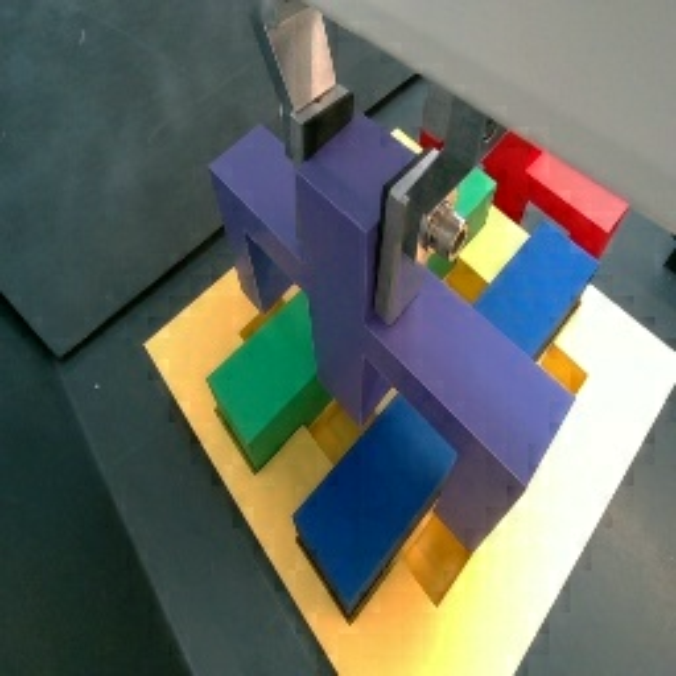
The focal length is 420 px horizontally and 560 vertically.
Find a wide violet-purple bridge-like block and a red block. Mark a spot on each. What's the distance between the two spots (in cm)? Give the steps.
Wide violet-purple bridge-like block: pixel (312, 225), depth ≈ 13.7 cm
Red block: pixel (590, 215), depth ≈ 27.0 cm
Gap in the image plane ≈ 18.0 cm
Depth gap = 27.0 − 13.7 = 13.3 cm
Total distance = √(gap in the image plane² + depth gap²) = √(18.0² + 13.3²) = 22.4 cm
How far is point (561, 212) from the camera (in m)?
0.283
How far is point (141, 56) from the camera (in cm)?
31.9
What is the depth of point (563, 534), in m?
0.201
